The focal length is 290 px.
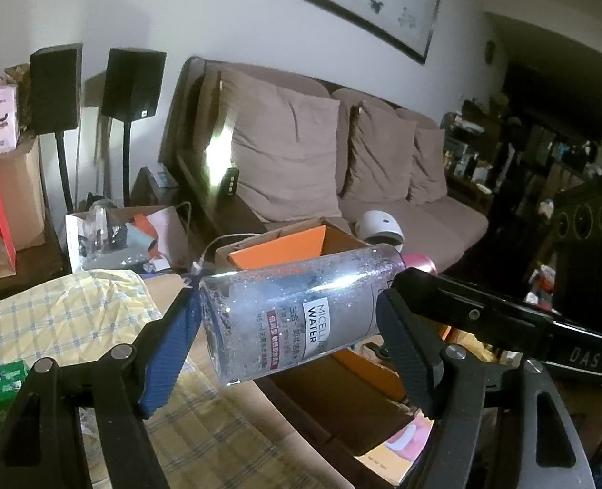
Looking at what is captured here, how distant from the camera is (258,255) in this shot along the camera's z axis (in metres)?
0.452

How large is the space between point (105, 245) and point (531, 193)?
4.375m

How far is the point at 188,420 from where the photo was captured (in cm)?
25.1

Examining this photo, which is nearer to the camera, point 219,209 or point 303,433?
point 303,433

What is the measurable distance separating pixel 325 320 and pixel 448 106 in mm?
2876

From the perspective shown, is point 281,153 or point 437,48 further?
point 437,48

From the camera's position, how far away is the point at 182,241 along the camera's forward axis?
78.4 centimetres

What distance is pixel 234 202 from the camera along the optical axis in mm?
711

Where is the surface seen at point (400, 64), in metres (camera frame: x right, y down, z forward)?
(0.675, -1.161, 1.592)

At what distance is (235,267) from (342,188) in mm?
1055

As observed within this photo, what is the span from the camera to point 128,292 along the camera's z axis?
0.357 m

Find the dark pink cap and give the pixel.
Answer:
[420,262]

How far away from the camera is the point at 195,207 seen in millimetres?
795

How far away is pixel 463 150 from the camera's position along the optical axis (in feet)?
7.636

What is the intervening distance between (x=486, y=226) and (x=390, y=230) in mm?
1223

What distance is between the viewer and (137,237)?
674 millimetres

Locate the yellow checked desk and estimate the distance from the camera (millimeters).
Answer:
(53, 324), 267 millimeters

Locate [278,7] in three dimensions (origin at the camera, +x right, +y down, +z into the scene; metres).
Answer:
(-0.084, -1.001, 0.946)

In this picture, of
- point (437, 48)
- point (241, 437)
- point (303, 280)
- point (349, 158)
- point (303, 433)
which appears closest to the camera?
point (303, 280)
